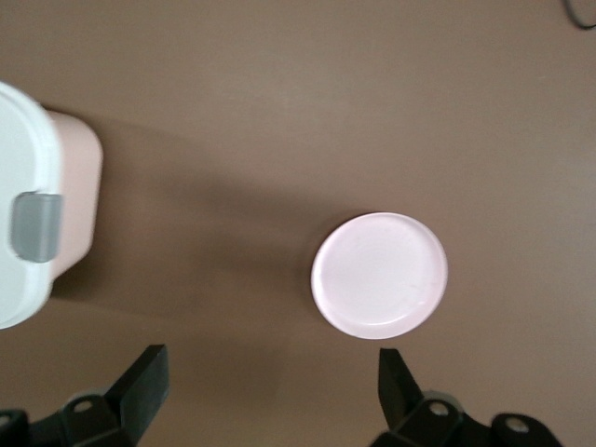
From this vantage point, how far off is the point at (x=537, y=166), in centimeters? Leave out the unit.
48.7
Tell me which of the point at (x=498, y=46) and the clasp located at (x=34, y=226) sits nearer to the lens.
clasp located at (x=34, y=226)
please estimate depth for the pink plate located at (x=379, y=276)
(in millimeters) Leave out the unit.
510
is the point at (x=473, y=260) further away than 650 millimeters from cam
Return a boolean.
false
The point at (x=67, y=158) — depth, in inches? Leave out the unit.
13.8
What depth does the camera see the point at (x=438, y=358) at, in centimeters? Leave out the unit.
54.6
